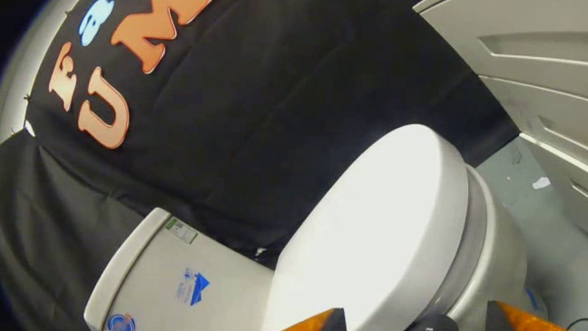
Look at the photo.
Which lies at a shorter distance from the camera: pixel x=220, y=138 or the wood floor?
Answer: I'd need a view that shows the wood floor, and this one doesn't.
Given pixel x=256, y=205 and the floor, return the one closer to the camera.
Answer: the floor
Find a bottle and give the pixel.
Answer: I don't see any bottle in this image.
